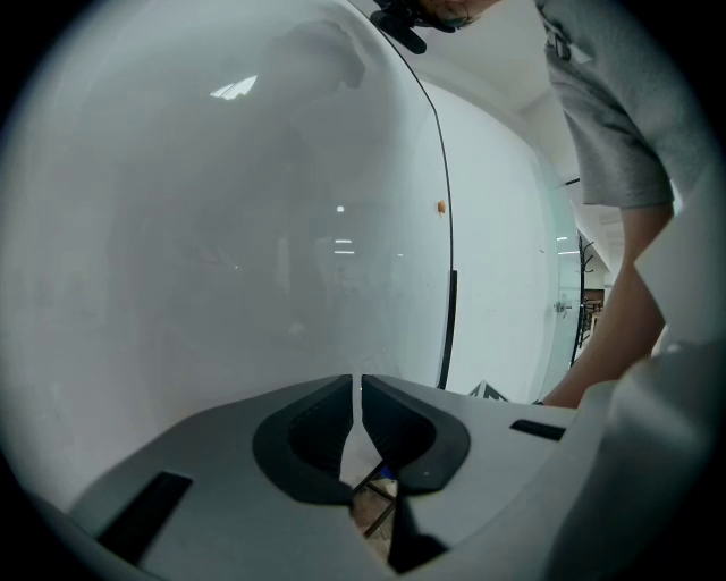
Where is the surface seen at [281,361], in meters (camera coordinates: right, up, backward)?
(-0.047, -0.042, -0.092)

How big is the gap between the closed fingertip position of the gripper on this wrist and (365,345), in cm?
4.6

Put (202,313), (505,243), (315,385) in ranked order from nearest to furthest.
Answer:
(202,313)
(315,385)
(505,243)

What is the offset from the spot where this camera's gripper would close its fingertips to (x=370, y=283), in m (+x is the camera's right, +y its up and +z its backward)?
(0.001, 0.061, -0.046)

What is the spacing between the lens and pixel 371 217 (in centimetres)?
15.2

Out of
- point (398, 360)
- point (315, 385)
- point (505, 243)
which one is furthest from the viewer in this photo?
point (505, 243)

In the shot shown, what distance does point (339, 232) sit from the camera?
0.123 meters

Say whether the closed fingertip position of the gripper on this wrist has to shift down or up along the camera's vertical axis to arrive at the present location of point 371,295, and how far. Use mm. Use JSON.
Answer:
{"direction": "up", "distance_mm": 49}

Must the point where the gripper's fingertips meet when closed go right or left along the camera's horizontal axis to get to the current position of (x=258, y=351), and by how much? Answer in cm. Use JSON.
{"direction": "left", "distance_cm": 6.3}

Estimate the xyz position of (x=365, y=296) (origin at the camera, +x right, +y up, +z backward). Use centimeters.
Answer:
(0.4, -0.5, -15.2)

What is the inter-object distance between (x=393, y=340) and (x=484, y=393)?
162mm

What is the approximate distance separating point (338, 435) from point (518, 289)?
3.302 ft

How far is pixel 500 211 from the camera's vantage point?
2.082ft

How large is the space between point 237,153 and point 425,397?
6.09 inches

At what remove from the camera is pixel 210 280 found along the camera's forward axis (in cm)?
6.3

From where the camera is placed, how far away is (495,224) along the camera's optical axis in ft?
2.046

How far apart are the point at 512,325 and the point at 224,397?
3.367 feet

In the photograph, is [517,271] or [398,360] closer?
[398,360]

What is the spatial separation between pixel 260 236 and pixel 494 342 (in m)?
0.909

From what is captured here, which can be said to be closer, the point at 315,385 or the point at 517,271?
the point at 315,385

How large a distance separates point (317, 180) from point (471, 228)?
0.698m

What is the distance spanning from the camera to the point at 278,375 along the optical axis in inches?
3.53

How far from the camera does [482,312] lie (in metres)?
0.621

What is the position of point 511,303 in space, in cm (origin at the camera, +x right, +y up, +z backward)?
(72.0, -5.9, -66.6)

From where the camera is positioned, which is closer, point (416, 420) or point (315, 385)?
point (416, 420)

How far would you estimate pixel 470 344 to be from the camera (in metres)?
0.611

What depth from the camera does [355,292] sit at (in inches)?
5.56
